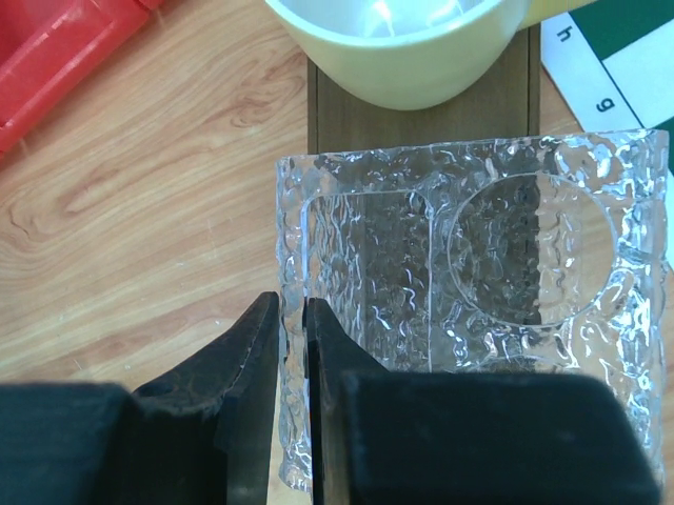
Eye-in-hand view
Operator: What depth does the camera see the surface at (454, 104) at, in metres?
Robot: 0.199 metres
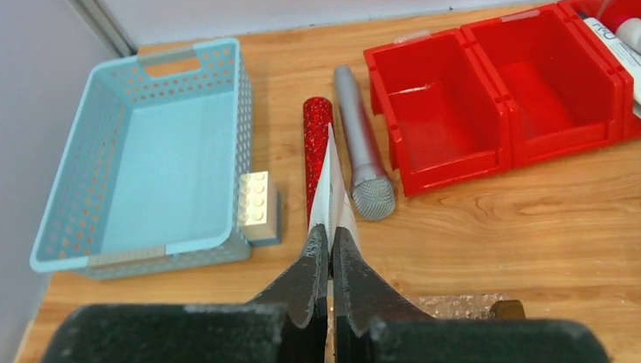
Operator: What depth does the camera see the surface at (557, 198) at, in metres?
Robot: 0.401 metres
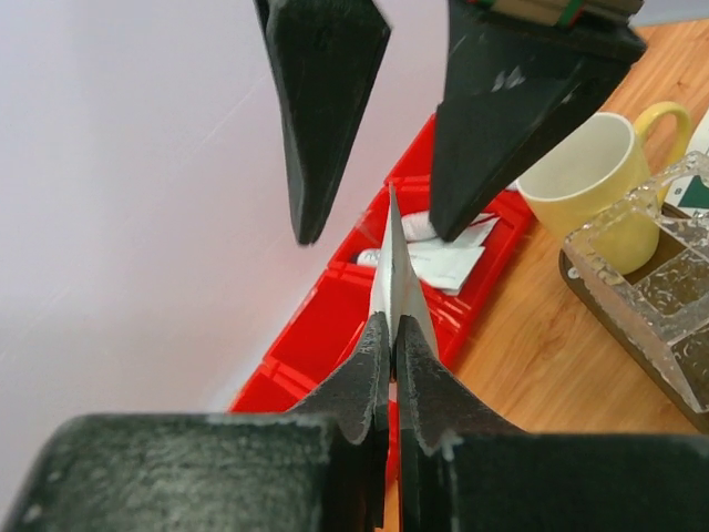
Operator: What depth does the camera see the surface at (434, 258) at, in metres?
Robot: 0.434 metres
